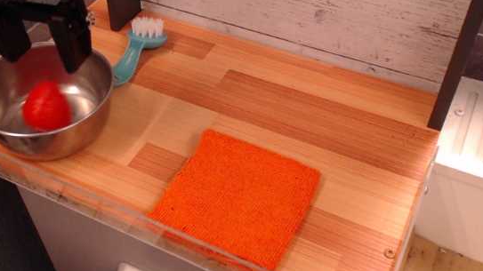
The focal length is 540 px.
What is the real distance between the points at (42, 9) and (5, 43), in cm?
5.1
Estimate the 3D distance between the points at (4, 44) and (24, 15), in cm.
3.7
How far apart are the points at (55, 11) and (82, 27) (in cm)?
2.3
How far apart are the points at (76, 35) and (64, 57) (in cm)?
2.1
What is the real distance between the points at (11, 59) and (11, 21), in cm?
2.9
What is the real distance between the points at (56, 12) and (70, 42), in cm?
2.2
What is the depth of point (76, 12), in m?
0.372
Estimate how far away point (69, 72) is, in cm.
40.4
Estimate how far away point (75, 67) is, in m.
0.398
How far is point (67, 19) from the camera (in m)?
0.368
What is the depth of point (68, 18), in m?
0.369
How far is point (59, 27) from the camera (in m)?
0.371
